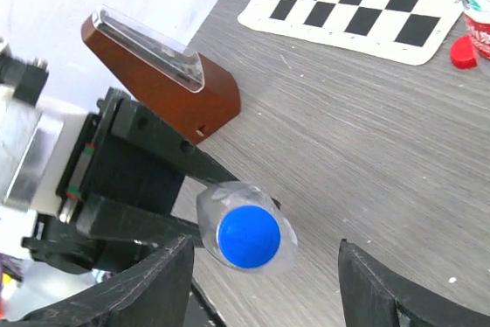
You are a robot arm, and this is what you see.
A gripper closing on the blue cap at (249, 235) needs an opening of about 3 cm.
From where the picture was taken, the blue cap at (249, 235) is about 18 cm away.
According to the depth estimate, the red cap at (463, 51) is 35 cm from the camera.
